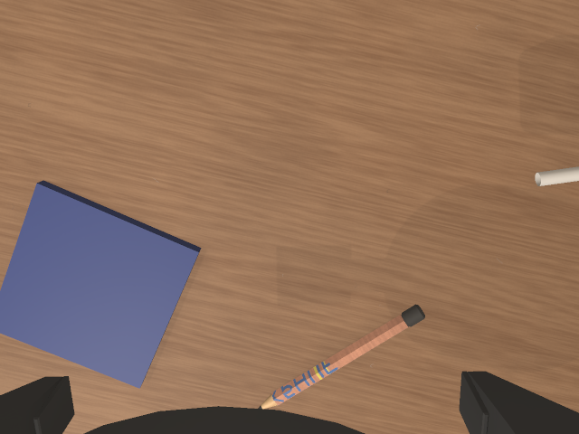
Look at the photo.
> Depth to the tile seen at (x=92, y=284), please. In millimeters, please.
249 mm
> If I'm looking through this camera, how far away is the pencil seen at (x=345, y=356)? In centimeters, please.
25.6 cm
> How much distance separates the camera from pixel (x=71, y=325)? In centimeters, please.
25.4 cm
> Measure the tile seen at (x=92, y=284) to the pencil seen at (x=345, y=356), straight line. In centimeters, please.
12.1 cm
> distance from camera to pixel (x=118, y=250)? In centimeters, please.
24.4 cm
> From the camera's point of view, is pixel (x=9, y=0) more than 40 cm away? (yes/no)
no
